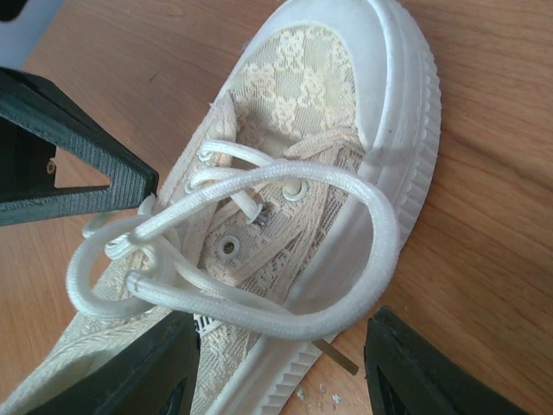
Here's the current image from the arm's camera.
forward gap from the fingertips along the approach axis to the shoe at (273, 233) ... 27 millimetres
